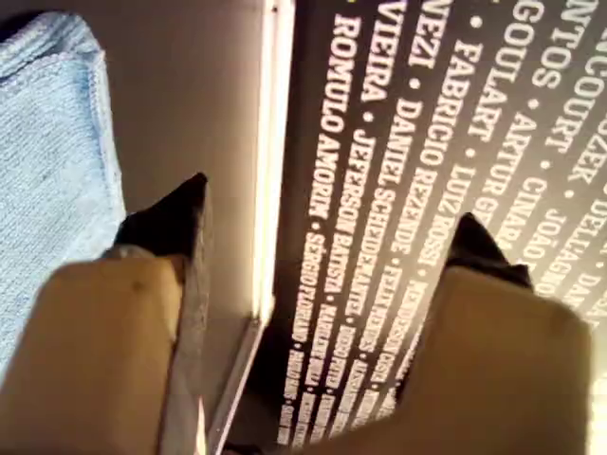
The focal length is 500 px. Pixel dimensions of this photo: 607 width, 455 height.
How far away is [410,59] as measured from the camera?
549 mm

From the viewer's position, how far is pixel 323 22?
1.788 ft

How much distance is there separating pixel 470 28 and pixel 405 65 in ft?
0.251

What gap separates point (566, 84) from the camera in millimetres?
524

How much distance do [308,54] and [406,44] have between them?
0.110m

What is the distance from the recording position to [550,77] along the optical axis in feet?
1.715

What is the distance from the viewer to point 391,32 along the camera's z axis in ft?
1.752

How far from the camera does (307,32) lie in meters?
0.558

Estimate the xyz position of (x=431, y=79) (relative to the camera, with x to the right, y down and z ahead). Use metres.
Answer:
(0.168, -0.175, 0.559)

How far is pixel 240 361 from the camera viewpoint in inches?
31.28

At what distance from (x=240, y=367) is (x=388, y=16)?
0.543 metres

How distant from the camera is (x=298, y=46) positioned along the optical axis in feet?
1.882

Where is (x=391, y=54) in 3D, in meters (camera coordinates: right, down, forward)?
(0.122, -0.200, 0.551)

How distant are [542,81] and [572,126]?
69 mm

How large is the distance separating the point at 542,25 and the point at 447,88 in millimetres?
110

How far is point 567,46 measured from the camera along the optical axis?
19.58 inches

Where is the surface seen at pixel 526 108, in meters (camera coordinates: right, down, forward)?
(0.274, -0.141, 0.554)
